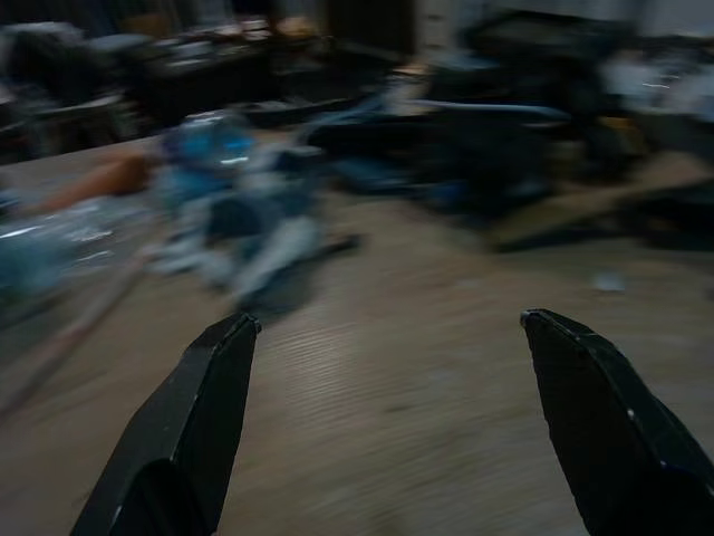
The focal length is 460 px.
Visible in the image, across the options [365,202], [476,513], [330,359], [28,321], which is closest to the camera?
[476,513]

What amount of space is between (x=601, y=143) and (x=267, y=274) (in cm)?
27.7

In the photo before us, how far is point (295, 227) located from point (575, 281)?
213 millimetres

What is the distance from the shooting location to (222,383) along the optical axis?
84 mm

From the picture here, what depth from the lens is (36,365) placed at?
0.317m

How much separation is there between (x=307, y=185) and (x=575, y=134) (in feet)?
0.786

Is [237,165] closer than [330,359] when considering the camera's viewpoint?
No

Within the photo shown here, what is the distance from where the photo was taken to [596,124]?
0.370m

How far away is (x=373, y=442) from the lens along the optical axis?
0.801 feet

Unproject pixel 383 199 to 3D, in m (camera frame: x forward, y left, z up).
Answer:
(0.448, -0.021, 0.067)

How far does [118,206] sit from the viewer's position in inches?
18.64

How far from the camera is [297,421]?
0.260 meters

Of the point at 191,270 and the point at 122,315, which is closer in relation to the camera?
the point at 122,315

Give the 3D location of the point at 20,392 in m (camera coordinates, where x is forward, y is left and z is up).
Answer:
(0.300, 0.227, -0.083)

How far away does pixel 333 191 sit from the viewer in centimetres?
47.3

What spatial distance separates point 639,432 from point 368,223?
35.5cm

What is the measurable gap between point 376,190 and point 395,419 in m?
0.265

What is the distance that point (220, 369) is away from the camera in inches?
3.28

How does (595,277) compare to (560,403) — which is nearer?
(560,403)

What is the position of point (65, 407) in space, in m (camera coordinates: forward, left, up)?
(0.286, 0.188, -0.089)

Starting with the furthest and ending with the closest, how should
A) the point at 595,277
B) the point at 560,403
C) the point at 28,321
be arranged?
the point at 28,321, the point at 595,277, the point at 560,403

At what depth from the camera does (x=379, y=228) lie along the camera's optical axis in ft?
1.336

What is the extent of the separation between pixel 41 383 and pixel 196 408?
0.306 metres
